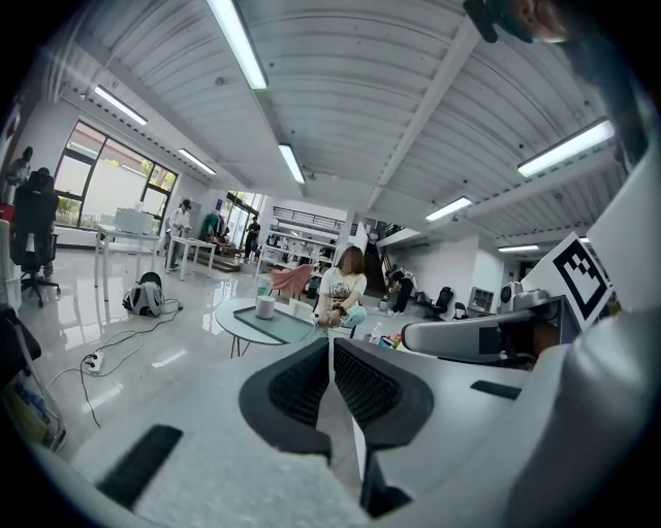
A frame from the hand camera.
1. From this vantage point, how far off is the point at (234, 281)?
3.31 m
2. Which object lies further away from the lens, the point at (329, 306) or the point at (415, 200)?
the point at (415, 200)
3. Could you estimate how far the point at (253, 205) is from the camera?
5.32 m
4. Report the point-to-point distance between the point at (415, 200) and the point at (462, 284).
2.82 m
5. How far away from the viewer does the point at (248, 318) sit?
0.63 m
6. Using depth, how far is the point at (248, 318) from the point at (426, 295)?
5.90 m
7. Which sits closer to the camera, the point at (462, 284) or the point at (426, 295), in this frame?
the point at (462, 284)
